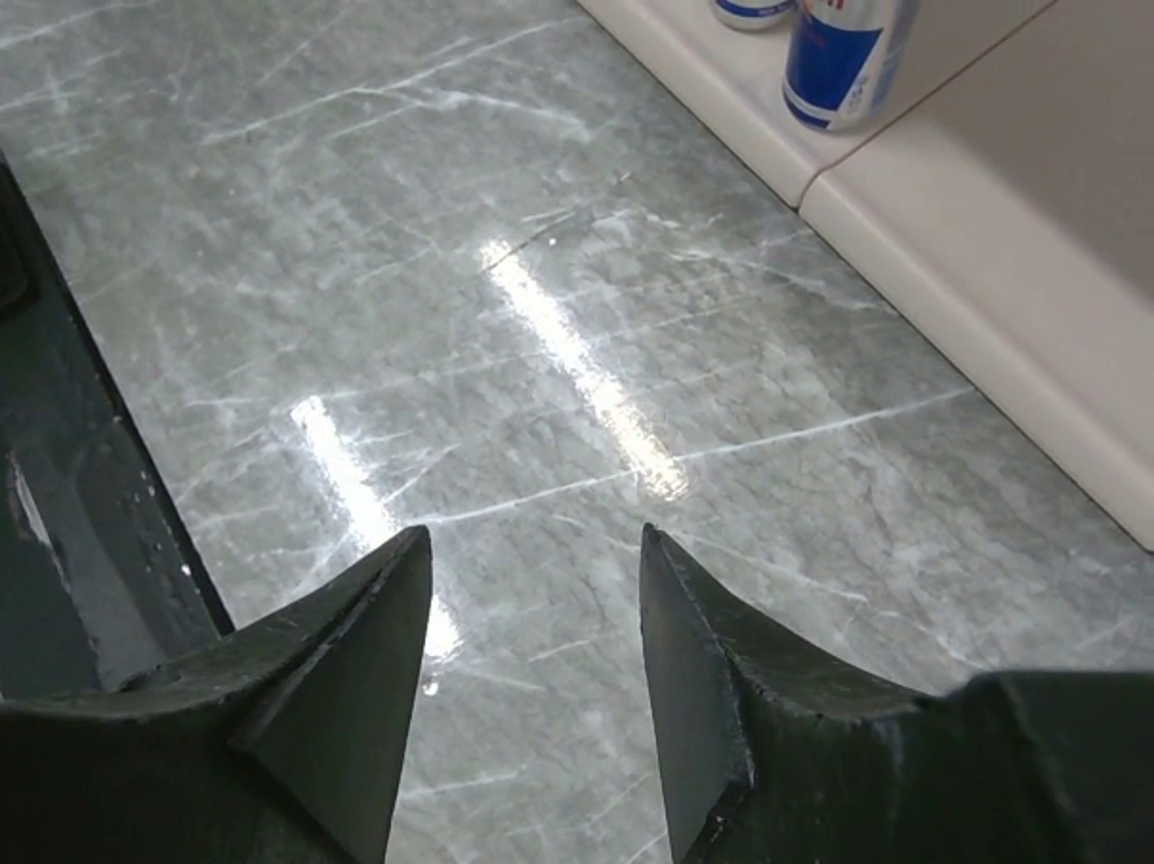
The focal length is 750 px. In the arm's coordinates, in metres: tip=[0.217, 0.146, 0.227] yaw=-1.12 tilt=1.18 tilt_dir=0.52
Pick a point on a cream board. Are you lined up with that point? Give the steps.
Cream board: pixel (723, 75)
Spot straight below the gripper: (620, 626)
Offset right in the image ≈ 0.063 m
Offset up in the image ≈ 0.287 m
Image right, in the arm's axes = (cos(yaw), sin(yaw)) = (cos(-1.12), sin(-1.12)) = (0.436, -0.900)
Image up, in the arm's axes = (-sin(yaw), cos(yaw)) = (0.900, 0.436)
Move = offset right × image right + offset up × image up = 0.063 × (0.436, -0.900) + 0.287 × (0.900, 0.436) = (0.286, 0.068) m
Goal = tip + move = (0.217, 0.146) + (0.286, 0.068) = (0.503, 0.214) m
Length of the move = √(0.286² + 0.068²) = 0.294 m
Lined up (within 0.02 m)? 0.294 ≥ 0.02, so no
